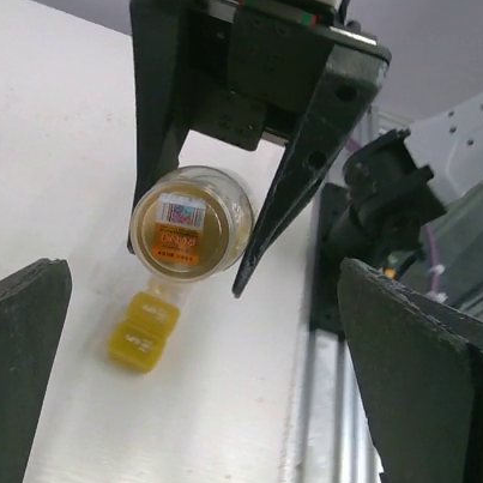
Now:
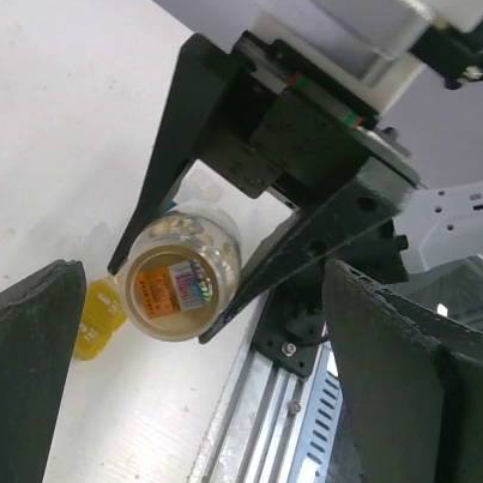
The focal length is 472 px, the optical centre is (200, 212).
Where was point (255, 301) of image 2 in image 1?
[302, 280]
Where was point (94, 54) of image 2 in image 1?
[85, 95]
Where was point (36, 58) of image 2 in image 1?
[33, 111]
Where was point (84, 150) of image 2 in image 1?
[97, 181]
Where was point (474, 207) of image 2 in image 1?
out of view
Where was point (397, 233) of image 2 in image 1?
[418, 165]
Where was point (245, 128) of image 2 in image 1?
[224, 75]
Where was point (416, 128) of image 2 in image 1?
[414, 78]
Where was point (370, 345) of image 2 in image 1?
on the gripper
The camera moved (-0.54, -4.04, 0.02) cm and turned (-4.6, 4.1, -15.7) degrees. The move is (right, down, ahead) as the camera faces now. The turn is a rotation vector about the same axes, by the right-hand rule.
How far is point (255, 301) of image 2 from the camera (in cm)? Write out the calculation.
Match in image 1: (302, 280)
Lens distortion: small
With the camera's turn undone = (302, 280) rotated by (4.6, -4.1, 15.7) degrees = (250, 261)
Disparity in y = 261 - 301 = -40 px
Pixels from centre = 261 - 212 = 49 px
Depth = (focal length * move down - pixels from centre * move ahead) / disparity = (472 * (-4.04) - 49 * 0.02) / (-40) = (-1906.88 - 0.98) / (-40) = -1907.86 / (-40) = 47.7 cm
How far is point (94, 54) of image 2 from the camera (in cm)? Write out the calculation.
Match in image 1: (85, 95)
Lens distortion: small
With the camera's turn undone = (85, 95) rotated by (4.6, -4.1, 15.7) degrees = (89, 19)
Disparity in y = 19 - 54 = -35 px
Pixels from centre = 19 - 212 = -193 px
Depth = (focal length * move down - pixels from centre * move ahead) / disparity = (472 * (-4.04) - (-193) * 0.02) / (-35) = (-1906.88 - (-3.86)) / (-35) = -1903.02 / (-35) = 54.4 cm
